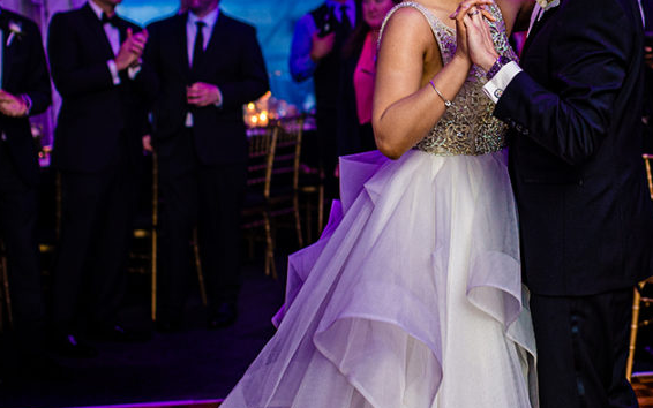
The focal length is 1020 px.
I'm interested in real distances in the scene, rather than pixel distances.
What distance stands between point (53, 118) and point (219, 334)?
8.99 feet

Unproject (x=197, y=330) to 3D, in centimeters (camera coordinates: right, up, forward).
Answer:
(-66, -65, 534)

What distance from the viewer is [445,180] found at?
231 cm

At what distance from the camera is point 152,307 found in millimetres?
5639

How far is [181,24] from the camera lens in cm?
523

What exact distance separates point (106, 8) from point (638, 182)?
345 cm

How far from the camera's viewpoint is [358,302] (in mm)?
2180

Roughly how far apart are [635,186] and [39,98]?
10.2ft

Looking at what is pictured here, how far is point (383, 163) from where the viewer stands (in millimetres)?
2481

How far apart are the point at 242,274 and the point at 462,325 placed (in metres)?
4.67

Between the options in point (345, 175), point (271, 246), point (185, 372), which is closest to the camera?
point (345, 175)

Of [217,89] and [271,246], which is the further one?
[271,246]

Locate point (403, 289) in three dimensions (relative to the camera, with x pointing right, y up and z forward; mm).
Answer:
(165, -185, 2196)

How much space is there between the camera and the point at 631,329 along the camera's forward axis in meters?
3.88

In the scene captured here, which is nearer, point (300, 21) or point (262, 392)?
point (262, 392)

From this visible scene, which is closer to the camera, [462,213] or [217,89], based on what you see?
[462,213]

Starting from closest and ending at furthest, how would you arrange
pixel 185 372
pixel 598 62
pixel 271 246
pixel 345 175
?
1. pixel 598 62
2. pixel 345 175
3. pixel 185 372
4. pixel 271 246

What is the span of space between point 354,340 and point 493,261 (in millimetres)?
345

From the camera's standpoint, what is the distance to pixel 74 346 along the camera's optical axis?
489 cm

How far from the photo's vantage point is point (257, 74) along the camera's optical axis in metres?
5.33

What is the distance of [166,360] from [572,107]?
10.4 feet

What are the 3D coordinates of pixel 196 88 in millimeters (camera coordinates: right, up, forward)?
(-626, 563, 5050)

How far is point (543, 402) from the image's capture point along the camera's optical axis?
2214mm
